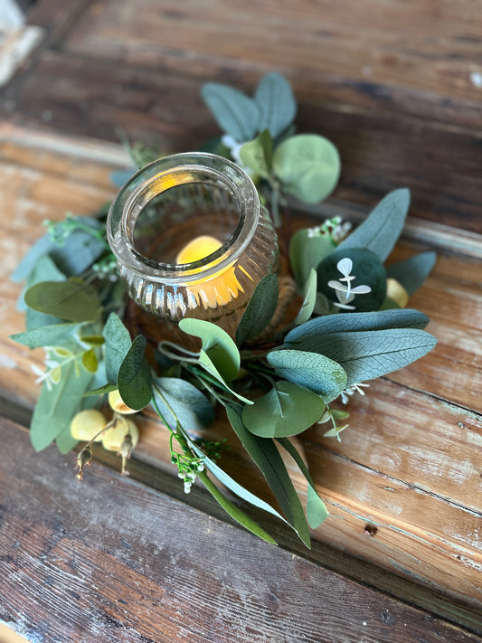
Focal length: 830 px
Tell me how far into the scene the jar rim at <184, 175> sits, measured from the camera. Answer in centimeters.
50.8
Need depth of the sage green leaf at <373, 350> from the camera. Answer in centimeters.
46.2
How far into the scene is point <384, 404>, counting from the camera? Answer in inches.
20.4
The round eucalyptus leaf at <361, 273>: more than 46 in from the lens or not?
no
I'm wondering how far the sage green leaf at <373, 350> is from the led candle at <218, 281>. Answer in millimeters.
97
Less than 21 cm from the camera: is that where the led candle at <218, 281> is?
no
